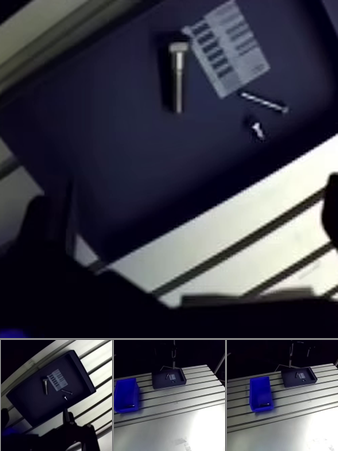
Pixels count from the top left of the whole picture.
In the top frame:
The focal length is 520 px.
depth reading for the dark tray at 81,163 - 325 mm
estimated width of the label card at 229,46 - 37 mm
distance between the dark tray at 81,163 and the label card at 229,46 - 116 mm
